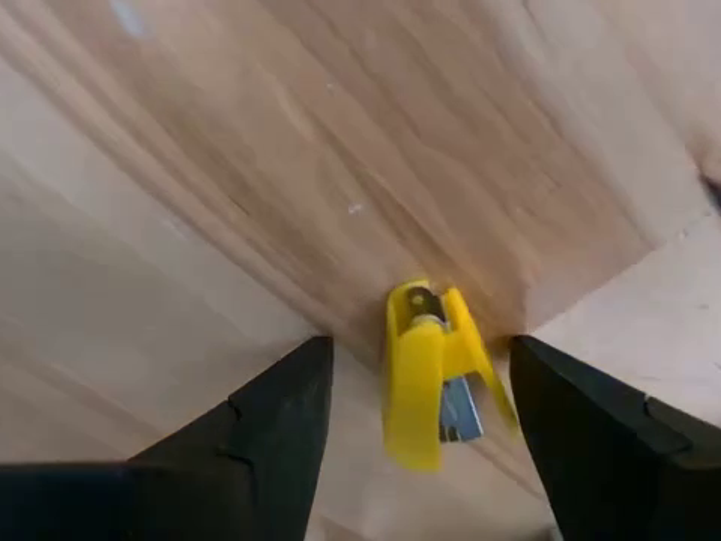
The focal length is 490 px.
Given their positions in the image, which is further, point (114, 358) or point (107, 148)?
point (114, 358)

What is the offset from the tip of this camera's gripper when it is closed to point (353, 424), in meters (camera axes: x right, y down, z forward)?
(-0.017, 0.020, 0.014)

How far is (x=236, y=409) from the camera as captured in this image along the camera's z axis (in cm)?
7.2

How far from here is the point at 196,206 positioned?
0.091 meters

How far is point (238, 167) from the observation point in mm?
88

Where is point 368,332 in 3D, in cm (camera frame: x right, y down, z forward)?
(0.2, 1.4, 10.7)

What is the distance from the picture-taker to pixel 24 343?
0.348 feet

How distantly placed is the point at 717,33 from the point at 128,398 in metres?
0.138

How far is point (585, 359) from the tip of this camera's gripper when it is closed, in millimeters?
38

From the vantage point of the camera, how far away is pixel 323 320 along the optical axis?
0.105 meters

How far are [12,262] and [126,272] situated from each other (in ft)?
0.069

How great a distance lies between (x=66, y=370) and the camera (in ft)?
0.362

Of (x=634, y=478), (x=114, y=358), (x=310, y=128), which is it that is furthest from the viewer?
(x=114, y=358)

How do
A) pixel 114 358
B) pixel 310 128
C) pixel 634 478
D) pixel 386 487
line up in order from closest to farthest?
pixel 634 478, pixel 310 128, pixel 114 358, pixel 386 487

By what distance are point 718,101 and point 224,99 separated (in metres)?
0.086

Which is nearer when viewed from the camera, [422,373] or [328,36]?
[328,36]

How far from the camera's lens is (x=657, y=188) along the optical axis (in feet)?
0.298

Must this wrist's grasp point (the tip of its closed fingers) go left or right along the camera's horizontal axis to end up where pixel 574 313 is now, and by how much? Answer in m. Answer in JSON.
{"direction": "right", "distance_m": 0.032}

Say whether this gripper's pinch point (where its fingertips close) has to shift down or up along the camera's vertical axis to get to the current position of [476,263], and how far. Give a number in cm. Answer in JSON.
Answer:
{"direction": "up", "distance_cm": 2.0}

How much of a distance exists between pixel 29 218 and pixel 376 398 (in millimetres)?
81

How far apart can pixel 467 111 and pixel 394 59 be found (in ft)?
0.051

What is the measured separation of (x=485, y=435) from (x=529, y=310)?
0.134ft

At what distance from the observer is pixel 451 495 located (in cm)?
13.8

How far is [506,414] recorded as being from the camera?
11.4cm

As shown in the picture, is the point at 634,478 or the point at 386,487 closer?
the point at 634,478

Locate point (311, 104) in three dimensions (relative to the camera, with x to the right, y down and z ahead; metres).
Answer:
(-0.008, -0.028, 0.082)

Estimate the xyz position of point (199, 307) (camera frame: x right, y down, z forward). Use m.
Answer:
(-0.034, 0.008, 0.103)
